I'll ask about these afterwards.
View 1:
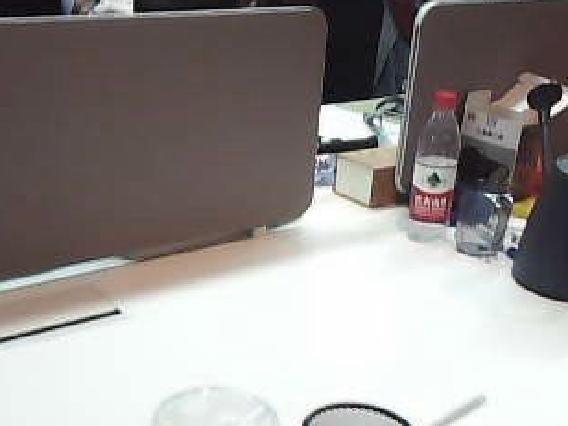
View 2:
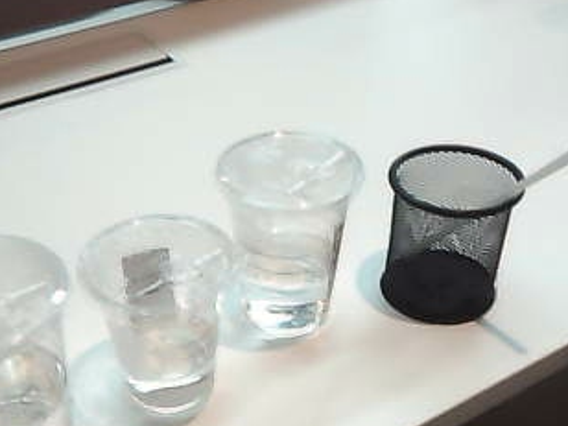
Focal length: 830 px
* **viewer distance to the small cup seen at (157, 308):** 46 centimetres
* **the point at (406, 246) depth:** 60 centimetres
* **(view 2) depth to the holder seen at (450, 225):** 57 centimetres
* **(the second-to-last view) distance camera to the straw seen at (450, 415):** 79 centimetres
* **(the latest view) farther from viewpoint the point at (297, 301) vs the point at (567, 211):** the point at (567, 211)
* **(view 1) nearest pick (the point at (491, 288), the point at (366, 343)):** the point at (366, 343)
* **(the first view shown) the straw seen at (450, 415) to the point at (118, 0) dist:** 356 centimetres
